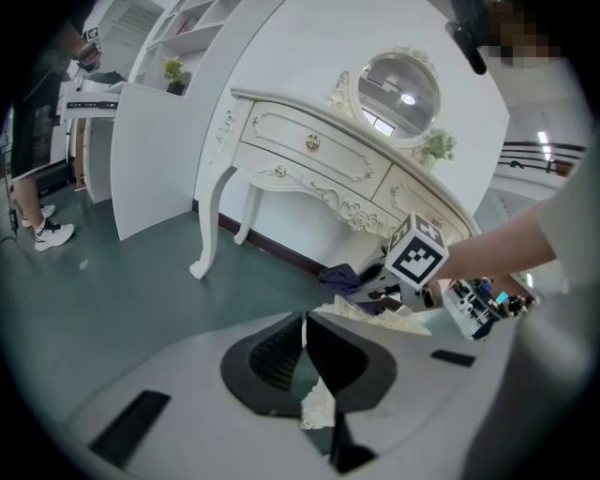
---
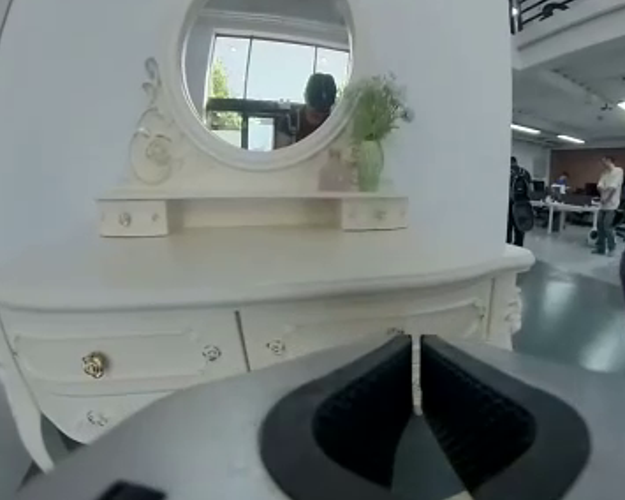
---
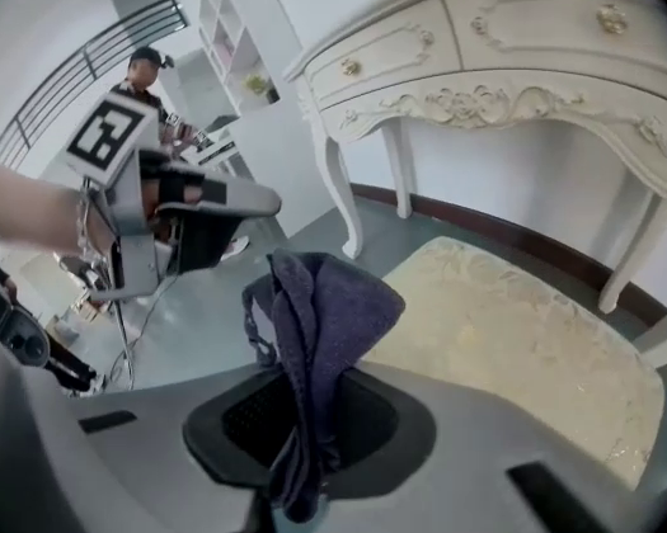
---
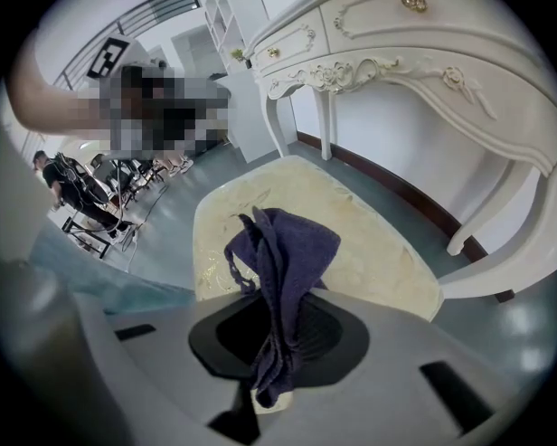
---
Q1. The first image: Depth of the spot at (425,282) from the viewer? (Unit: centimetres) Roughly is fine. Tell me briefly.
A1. 15 cm, roughly.

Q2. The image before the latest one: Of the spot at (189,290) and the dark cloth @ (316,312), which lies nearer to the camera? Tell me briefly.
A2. The dark cloth @ (316,312).

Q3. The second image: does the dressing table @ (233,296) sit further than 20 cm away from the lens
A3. Yep

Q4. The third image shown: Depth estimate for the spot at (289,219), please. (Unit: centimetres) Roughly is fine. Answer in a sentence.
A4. It's about 118 cm away.

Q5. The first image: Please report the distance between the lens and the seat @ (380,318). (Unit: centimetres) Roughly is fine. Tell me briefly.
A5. Depth: 26 cm.

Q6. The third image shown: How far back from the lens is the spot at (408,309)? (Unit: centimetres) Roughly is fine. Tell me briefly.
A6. Approximately 18 cm.

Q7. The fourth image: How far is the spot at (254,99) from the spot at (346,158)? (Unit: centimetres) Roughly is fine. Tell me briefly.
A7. Roughly 89 cm in a straight line.

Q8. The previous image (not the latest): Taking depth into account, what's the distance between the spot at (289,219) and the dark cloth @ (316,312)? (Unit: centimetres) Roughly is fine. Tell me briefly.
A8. Just about 117 cm.

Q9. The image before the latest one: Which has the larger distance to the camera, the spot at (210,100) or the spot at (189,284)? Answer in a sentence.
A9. The spot at (210,100) is farther.

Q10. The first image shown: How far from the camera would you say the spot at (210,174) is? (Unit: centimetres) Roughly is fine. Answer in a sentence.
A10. The spot at (210,174) sits about 37 cm away.

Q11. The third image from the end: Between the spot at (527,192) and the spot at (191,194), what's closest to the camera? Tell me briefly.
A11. Should be the spot at (191,194).

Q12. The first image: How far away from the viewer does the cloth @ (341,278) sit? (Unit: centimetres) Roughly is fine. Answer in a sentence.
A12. It's about 26 cm away.

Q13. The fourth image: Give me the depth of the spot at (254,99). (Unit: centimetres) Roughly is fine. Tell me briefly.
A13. 87 cm.

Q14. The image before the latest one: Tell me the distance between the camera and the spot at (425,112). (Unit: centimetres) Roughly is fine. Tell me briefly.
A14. 26 cm or so.

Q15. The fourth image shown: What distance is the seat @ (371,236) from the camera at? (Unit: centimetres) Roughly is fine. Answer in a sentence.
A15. Its depth is about 12 cm.

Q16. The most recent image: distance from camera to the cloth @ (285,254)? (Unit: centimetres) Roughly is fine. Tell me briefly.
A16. Depth: 9 cm.

